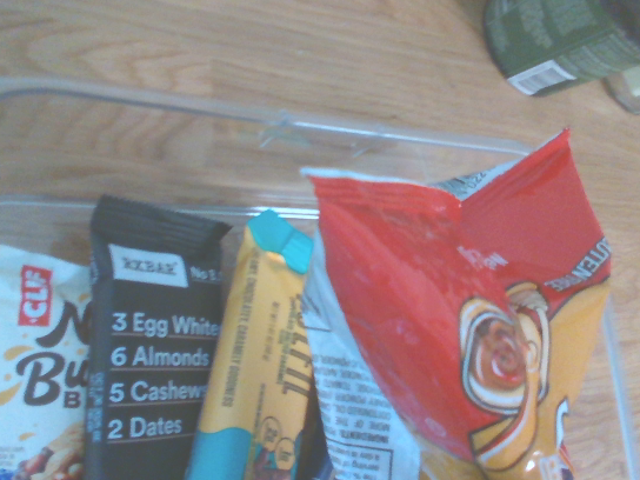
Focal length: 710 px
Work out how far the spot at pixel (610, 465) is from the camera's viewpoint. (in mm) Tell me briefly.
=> Roughly 410 mm from the viewpoint.
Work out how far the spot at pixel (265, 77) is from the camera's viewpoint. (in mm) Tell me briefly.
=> Roughly 333 mm from the viewpoint.
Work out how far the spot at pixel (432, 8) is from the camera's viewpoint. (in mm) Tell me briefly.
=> Roughly 405 mm from the viewpoint.
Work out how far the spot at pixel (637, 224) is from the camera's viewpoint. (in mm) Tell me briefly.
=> Roughly 471 mm from the viewpoint.
